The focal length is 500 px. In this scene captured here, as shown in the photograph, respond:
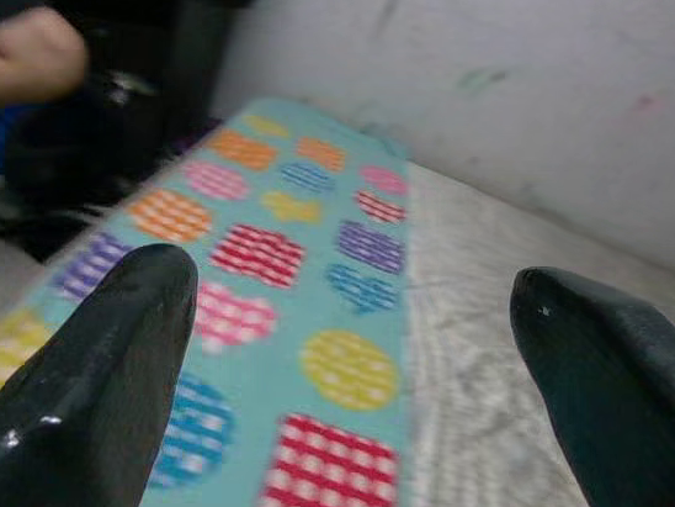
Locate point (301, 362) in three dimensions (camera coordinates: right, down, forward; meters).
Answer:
(-0.046, 0.136, 0.629)

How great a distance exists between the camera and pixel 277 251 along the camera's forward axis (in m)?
0.810

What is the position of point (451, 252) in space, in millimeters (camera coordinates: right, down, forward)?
(238, -3, 1053)

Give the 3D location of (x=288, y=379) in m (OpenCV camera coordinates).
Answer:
(-0.059, 0.151, 0.599)

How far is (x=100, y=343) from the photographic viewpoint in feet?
0.210

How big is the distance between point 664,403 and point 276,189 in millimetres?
937

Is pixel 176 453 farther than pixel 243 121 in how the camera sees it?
No

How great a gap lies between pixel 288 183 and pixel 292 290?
0.344m

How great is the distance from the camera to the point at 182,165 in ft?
2.978

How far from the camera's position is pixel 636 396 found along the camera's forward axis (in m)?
0.067

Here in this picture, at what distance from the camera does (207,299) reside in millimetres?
656

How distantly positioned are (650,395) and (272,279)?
694 millimetres

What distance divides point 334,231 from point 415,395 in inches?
14.62

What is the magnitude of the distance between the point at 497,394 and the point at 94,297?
732 mm

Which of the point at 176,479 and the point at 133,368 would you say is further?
the point at 176,479

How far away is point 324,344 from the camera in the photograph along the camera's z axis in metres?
0.672

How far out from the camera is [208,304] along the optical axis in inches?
25.62

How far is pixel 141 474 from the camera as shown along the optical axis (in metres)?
0.076

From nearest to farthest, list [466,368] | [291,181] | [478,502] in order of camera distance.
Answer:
[478,502], [466,368], [291,181]

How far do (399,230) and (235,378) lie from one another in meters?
0.570

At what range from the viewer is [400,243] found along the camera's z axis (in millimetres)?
995

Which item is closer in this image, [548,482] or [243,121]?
[548,482]

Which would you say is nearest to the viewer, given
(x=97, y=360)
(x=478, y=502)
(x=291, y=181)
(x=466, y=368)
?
(x=97, y=360)
